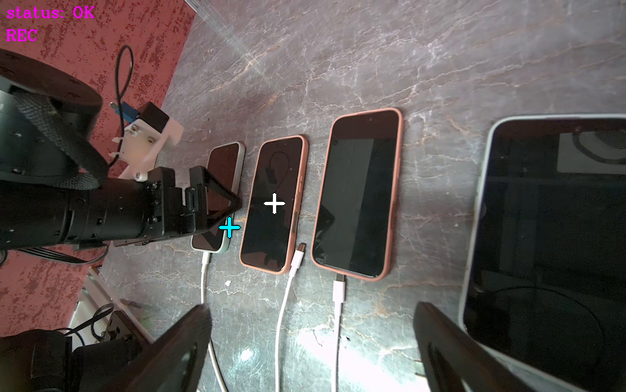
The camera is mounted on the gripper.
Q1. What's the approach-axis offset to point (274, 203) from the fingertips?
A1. ~16.8 centimetres

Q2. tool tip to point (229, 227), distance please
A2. ~23.3 centimetres

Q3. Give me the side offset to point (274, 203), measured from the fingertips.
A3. Left 4.3 centimetres

